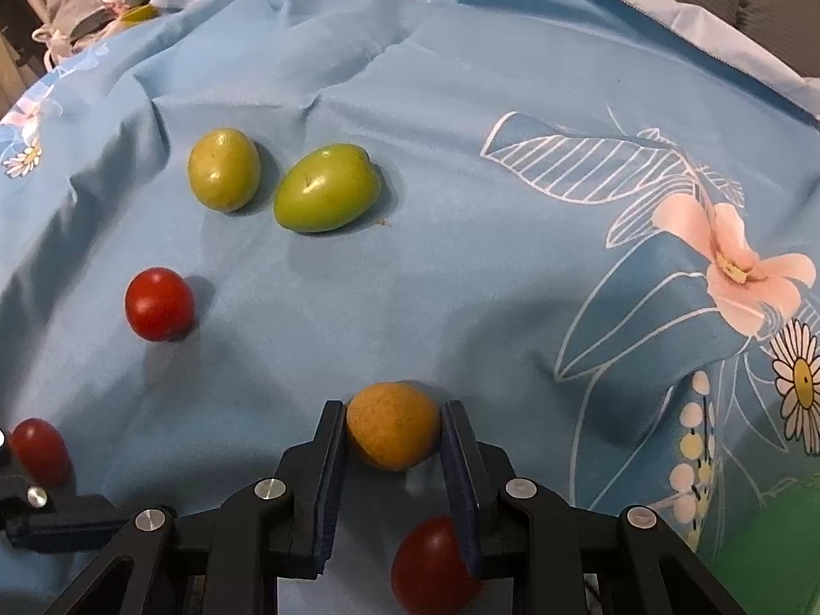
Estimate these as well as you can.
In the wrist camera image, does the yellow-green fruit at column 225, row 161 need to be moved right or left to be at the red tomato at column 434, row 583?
right

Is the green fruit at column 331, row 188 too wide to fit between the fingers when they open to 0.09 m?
no

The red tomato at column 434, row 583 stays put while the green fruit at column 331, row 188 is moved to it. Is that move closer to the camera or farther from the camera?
closer

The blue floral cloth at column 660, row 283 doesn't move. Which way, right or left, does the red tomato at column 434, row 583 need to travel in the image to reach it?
right

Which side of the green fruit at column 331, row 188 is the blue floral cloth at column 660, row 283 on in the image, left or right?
right

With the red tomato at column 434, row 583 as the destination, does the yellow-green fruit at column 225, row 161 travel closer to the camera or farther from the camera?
closer

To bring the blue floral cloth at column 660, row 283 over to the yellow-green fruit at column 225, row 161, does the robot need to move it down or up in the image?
up

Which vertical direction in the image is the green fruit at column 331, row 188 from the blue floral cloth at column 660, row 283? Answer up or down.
up

